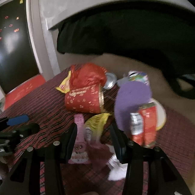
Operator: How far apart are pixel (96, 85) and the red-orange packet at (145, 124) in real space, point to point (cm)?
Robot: Approximately 12.3 cm
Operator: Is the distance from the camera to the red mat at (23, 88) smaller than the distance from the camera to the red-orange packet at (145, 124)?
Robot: No
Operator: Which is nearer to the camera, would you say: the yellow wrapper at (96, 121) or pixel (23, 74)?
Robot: The yellow wrapper at (96, 121)
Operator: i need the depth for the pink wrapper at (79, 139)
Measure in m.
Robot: Approximately 0.149 m
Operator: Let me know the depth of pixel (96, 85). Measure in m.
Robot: Approximately 0.197 m
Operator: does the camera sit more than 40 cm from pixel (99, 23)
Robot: No
